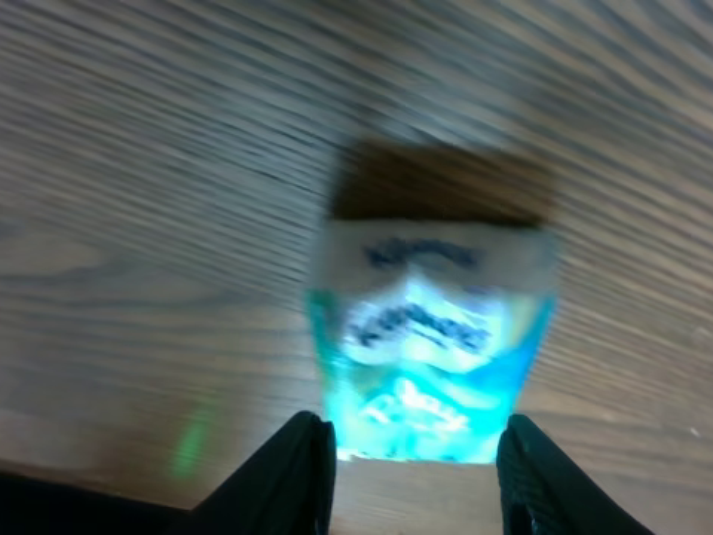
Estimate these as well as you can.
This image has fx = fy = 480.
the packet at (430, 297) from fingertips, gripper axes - 1 centimeter to the right / 3 centimeters up / 1 centimeter forward.
